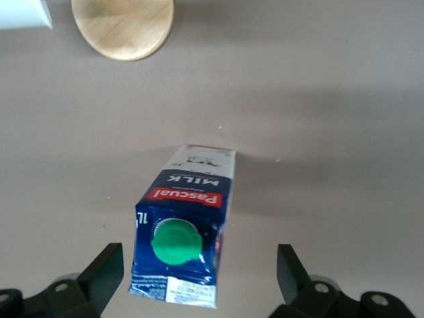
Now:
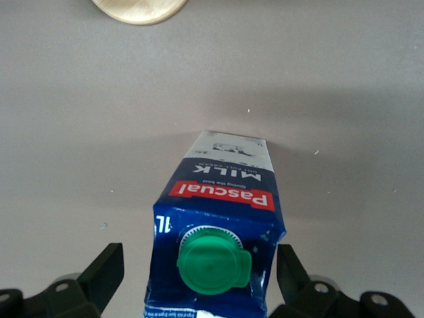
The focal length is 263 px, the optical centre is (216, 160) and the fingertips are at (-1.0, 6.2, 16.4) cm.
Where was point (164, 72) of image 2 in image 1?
[149, 98]
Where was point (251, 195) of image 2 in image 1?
[206, 197]
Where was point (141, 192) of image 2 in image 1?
[134, 197]
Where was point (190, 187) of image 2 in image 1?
[162, 192]
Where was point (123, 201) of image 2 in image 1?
[118, 205]
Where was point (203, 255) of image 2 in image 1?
[169, 237]
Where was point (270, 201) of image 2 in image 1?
[218, 200]
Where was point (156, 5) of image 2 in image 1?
[140, 46]
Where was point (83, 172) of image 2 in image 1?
[83, 182]
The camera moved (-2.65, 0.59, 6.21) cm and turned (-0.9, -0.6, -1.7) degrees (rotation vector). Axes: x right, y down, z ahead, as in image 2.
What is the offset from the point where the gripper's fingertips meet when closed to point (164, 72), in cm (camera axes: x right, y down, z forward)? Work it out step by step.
Same point in image 1: (149, 98)
Lens distortion: small
Without the rotation = (149, 98) rotated by (0.9, 0.6, 1.7) degrees = (154, 92)
Parallax in y = 92 - 72 = 20 px
Pixels from centre = 92 - 160 = -68 px
Depth = (focal length · move down - pixels from centre · move ahead) / parallax = (263 · 0.59 - (-68) · 6.21) / 20 = (155.17 - (-422.28)) / 20 = 577.45 / 20 = 28.9 cm
Right of the camera = (x - centre x) · depth / focal length = (164 - 216) · 28.9 / 263 = -5.7 cm
Down from the camera = (y - centre y) · depth / focal length = (72 - 160) · 28.9 / 263 = -9.7 cm
Offset = (right, down, depth) - fingertips = (-5.7, -9.7, 28.9) - (-1.0, 6.2, 16.4) = (-4.7, -15.9, 12.5) cm
Would closing now pinch that exact spot? no
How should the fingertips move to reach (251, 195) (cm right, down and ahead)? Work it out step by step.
Same point in image 1: (206, 197)
Lens distortion: small
Without the rotation = (206, 197) rotated by (0.9, 0.6, 1.7) degrees = (208, 193)
Parallax in x = 208 - 251 = -43 px
Pixels from centre = 208 - 216 = -8 px
Depth = (focal length · move right - pixels from centre · move ahead) / parallax = (263 · (-2.65) - (-8) · 6.21) / (-43) = (-696.95 - (-49.68)) / (-43) = -647.27 / (-43) = 15.1 cm
Right of the camera = (x - centre x) · depth / focal length = (251 - 216) · 15.1 / 263 = 2.0 cm
Down from the camera = (y - centre y) · depth / focal length = (195 - 160) · 15.1 / 263 = 2.0 cm
Offset = (right, down, depth) - fingertips = (2.0, 2.0, 15.1) - (-1.0, 6.2, 16.4) = (3.0, -4.2, -1.3) cm
Would closing now pinch that exact spot? no
